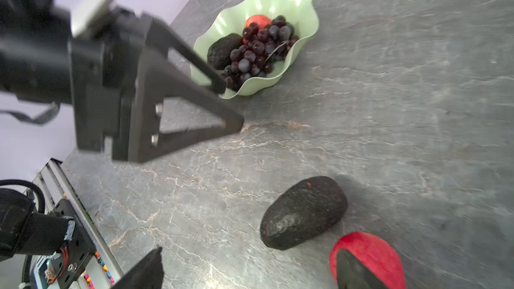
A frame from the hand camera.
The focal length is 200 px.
**Question:** What is the current distance between the fingertips and the bowl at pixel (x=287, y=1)? [cm]
**Answer:** 38.0 cm

